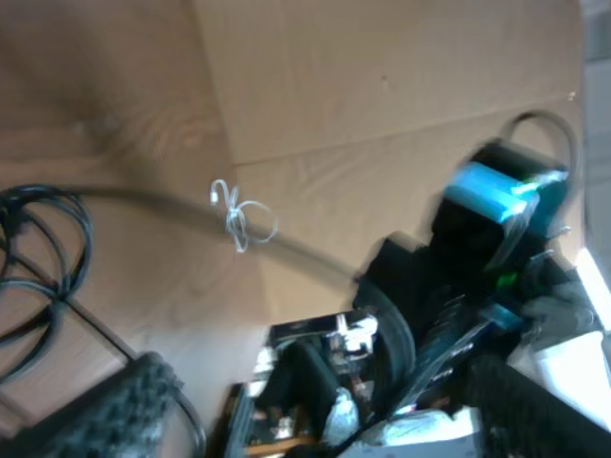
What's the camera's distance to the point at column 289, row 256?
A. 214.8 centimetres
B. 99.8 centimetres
B.
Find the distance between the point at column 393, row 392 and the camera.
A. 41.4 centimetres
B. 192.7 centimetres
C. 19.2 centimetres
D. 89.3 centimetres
C.
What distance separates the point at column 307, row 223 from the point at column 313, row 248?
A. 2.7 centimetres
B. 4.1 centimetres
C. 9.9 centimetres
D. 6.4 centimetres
D.
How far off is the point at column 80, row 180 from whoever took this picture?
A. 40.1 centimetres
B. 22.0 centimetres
A.
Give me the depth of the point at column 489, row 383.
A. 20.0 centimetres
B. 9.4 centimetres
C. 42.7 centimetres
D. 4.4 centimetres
B.
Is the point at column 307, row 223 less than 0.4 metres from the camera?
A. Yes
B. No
B.
